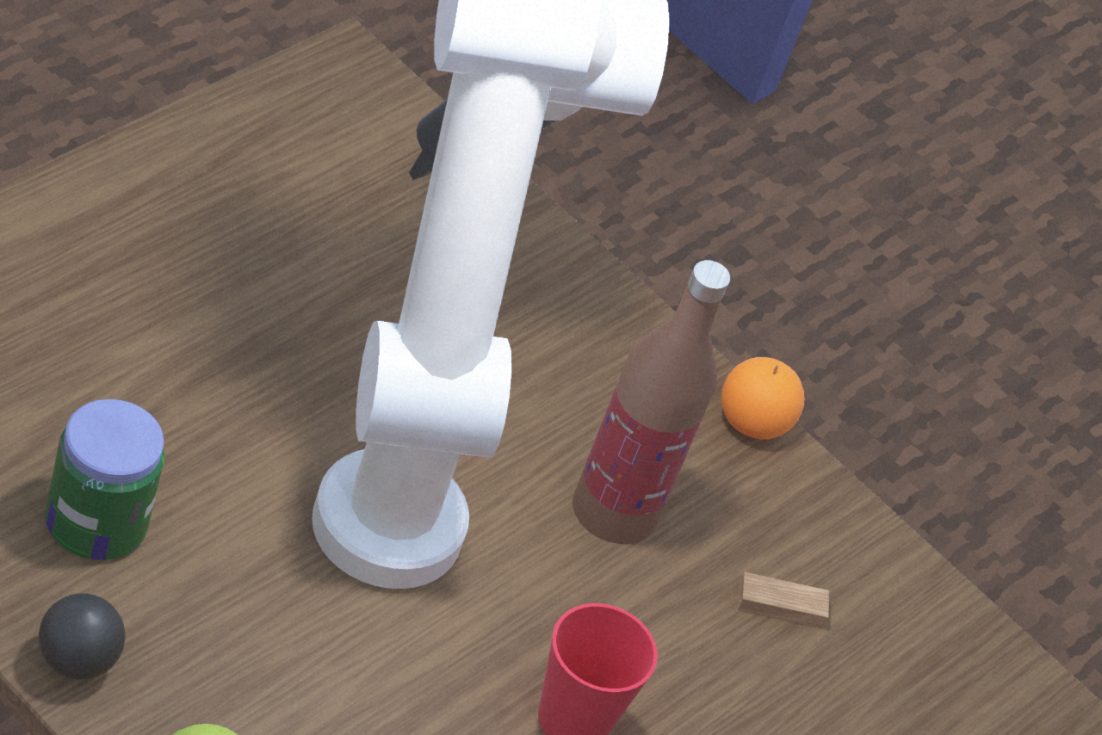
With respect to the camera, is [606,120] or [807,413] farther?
[606,120]

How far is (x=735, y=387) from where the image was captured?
277.7cm

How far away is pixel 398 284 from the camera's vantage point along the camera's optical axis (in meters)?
2.832

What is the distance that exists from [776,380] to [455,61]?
1.848ft

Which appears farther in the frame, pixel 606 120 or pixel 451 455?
pixel 606 120

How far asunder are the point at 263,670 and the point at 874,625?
1.762 ft

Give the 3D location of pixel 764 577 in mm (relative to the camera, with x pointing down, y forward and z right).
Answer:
(178, 2689, 181)

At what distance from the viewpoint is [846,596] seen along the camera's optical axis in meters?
2.719

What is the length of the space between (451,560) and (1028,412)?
1.793 meters

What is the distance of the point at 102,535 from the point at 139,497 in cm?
5.0

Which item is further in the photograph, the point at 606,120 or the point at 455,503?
the point at 606,120

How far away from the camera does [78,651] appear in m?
2.427

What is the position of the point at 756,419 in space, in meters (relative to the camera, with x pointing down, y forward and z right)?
(0.046, 2.771, 0.179)

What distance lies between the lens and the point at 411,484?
2542 mm

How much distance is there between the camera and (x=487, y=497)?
2.695 metres

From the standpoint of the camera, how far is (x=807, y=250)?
171.64 inches

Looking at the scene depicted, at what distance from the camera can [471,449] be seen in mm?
2498
